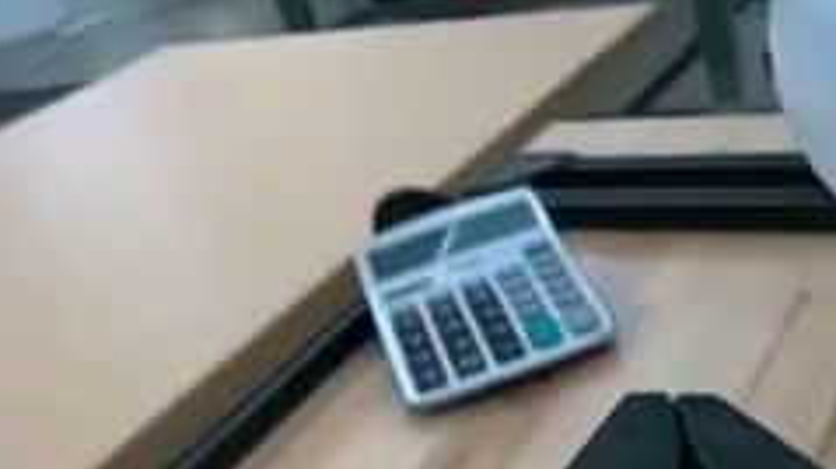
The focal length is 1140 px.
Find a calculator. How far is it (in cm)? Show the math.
Pixel: (484, 306)
Opposite edges: (381, 331), (571, 260)
Span in pixels = √((571 - 381)² + (331 - 260)²) = 203 px
Physical span ≈ 11.7 cm
Depth = focal length · physical span / span in pixels = 1140 · 11.7 / 203 = 65.7 cm
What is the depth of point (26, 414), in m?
0.69
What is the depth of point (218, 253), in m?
0.85
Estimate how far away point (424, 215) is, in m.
0.71
